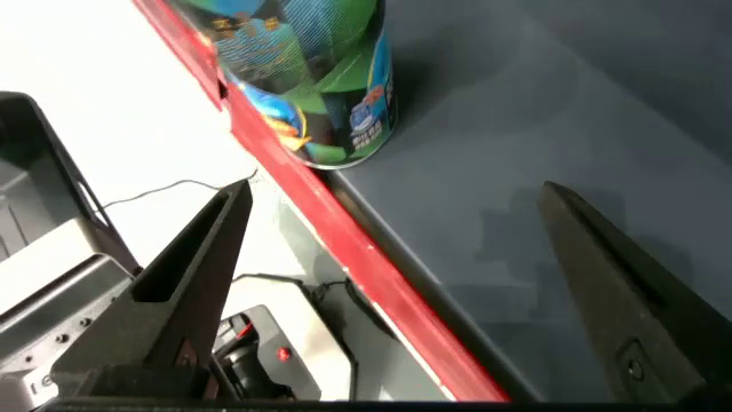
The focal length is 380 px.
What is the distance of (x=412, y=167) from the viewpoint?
187 millimetres

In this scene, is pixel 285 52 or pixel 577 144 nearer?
pixel 285 52

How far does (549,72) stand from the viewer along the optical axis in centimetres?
19.1

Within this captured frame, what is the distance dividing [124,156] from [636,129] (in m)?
1.512

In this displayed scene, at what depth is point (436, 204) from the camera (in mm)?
180

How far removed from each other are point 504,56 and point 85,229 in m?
0.429

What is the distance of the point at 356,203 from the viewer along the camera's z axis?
0.617 ft

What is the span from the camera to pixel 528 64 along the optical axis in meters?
0.193

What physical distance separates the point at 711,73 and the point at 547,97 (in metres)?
0.075

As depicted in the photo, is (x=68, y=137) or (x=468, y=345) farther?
(x=68, y=137)

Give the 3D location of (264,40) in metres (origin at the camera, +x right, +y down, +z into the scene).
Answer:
(-0.028, -0.047, 0.105)

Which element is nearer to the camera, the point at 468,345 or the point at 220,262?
the point at 220,262

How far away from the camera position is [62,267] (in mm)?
378

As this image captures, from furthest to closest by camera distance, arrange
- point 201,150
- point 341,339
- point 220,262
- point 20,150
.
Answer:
point 201,150 > point 341,339 > point 20,150 > point 220,262

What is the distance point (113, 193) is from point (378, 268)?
1.425 metres

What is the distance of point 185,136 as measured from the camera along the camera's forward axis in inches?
51.05

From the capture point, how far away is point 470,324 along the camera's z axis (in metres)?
0.164

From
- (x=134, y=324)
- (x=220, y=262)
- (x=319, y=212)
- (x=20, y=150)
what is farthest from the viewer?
(x=20, y=150)

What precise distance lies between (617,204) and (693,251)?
3.4 cm

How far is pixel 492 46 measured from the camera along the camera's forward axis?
0.654 ft

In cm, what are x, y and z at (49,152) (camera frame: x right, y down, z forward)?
(-35.6, -6.2, 42.6)

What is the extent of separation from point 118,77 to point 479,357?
165.4cm

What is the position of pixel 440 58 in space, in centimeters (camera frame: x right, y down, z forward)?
(4.1, -7.9, 20.2)
